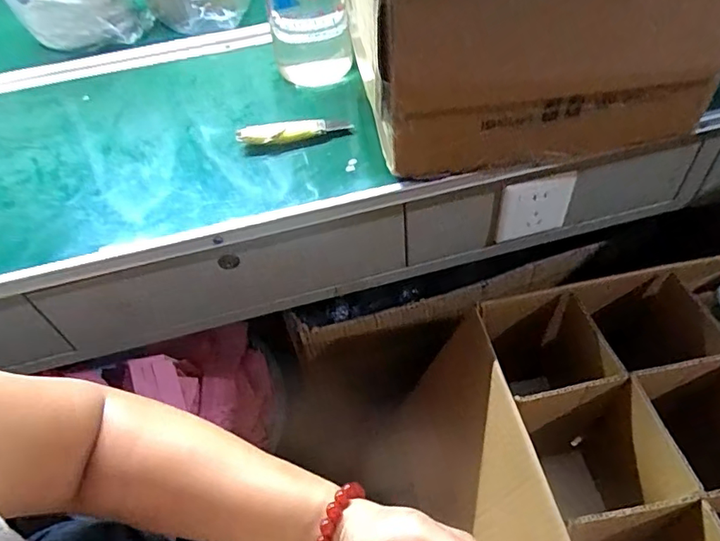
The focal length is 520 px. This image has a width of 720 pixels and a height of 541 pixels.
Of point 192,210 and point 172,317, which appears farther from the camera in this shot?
point 172,317

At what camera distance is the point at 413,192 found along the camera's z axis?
482 mm

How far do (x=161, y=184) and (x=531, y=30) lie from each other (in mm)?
356

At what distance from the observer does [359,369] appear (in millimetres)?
713

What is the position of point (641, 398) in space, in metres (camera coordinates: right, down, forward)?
(0.254, 0.115, 0.469)

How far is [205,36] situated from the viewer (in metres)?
0.684

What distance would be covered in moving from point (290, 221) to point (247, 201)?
4.7 cm

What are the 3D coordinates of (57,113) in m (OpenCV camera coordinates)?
(-0.357, -0.186, 0.615)

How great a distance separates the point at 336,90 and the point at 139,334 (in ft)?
1.136

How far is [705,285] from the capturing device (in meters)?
0.585

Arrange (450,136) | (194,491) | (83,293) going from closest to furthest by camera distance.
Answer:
(194,491), (450,136), (83,293)

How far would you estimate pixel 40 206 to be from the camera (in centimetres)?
50.1

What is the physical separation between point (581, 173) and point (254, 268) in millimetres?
366

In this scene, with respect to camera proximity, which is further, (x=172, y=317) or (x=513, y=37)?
(x=172, y=317)

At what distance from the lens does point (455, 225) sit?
56.9 centimetres

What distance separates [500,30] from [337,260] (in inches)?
10.72

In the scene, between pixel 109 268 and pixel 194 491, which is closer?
pixel 194 491

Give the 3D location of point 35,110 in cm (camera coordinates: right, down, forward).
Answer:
(-38.9, -19.2, 62.5)

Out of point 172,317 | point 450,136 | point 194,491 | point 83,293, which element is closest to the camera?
point 194,491

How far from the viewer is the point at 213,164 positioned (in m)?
0.513

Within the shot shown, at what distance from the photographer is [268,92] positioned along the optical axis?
0.593 metres

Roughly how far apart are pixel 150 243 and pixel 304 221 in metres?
0.136

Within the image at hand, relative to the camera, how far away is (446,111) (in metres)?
0.427
